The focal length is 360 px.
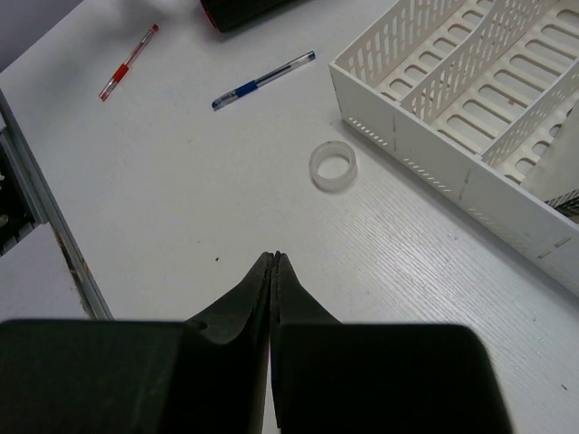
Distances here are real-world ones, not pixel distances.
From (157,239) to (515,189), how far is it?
1.225ft

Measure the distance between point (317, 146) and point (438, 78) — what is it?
0.470ft

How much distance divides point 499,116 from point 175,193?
0.379 meters

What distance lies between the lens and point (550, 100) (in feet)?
1.037

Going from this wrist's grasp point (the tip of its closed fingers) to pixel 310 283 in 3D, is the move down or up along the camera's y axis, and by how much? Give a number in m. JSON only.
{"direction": "down", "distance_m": 0.045}

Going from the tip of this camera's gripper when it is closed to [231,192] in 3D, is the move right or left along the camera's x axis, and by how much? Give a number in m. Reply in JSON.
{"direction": "left", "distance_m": 0.064}

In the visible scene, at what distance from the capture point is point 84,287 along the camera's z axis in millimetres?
442

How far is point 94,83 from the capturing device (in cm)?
57.3

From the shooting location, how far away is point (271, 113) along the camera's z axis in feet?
1.467

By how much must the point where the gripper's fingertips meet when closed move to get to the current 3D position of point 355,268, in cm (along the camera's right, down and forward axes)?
(7.2, 2.9, 20.3)

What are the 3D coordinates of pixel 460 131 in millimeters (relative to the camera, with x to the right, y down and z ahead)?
(177, -95, 366)

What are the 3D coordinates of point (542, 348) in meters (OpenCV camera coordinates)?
(0.207, 0.103, 0.287)

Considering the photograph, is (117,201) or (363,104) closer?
(363,104)

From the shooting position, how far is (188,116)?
48.7 cm

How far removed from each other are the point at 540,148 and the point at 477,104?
0.252ft

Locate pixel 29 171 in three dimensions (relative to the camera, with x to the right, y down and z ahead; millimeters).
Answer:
(-408, -80, 549)

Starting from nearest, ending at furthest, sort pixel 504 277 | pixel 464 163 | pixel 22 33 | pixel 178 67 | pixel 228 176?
pixel 464 163, pixel 504 277, pixel 228 176, pixel 178 67, pixel 22 33

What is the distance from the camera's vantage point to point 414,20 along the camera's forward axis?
0.371 meters

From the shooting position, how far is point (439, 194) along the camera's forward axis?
1.159 ft

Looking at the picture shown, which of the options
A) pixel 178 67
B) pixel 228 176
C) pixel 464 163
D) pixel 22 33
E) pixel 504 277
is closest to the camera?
pixel 464 163

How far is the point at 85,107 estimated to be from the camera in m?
0.560

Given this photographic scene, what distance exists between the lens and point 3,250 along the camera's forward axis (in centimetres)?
50.5

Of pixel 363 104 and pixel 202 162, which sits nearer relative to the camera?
pixel 363 104

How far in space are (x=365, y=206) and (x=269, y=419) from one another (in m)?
0.313

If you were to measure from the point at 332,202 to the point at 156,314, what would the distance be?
0.235m

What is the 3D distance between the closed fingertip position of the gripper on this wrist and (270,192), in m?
0.266

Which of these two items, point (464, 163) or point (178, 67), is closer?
point (464, 163)
